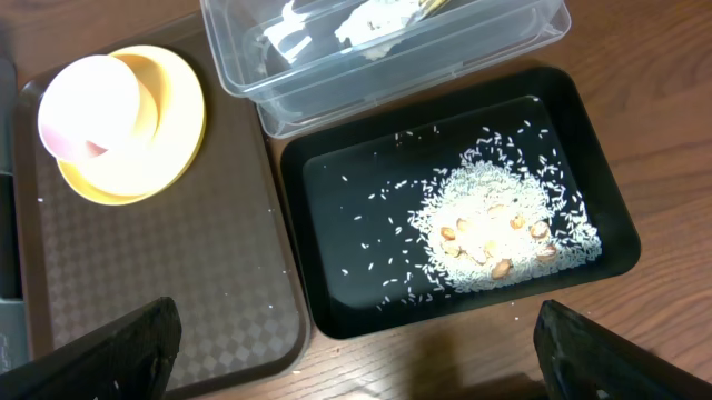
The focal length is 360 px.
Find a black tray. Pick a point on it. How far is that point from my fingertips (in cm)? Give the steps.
Where the fingertips would meet: at (352, 330), depth ≈ 9.5 cm
Black tray: at (356, 277), depth ≈ 34.4 cm
Forward = object depth - fingertip depth = 34.4 - 9.5 = 24.9 cm
Right of the fingertips ≈ 0.4 cm
Down from the fingertips ≈ 4.0 cm
Distance = sqrt(forward^2 + right^2 + down^2) = sqrt(24.9^2 + 0.4^2 + 4.0^2) = 25.2 cm
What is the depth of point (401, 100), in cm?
36.0
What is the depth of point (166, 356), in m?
0.090
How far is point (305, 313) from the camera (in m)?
0.340
